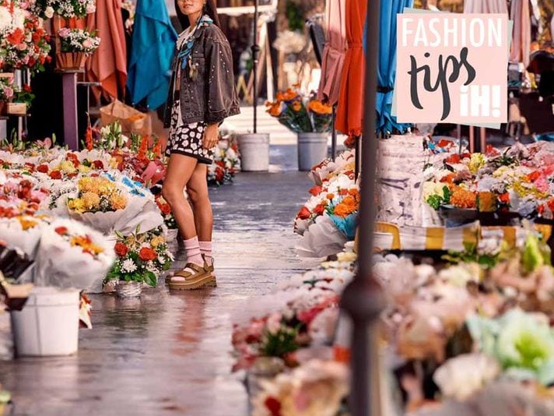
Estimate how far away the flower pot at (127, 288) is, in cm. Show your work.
Opposite edges: (115, 289), (142, 289)
Actual size ~ 16.0 cm
Apparent size = 142 - 115 = 27 px
Focal length ~ 2570 px
Distance from the camera = focal length * actual size / apparent size = 2570 * 16.0 / 27 = 1523.0 cm
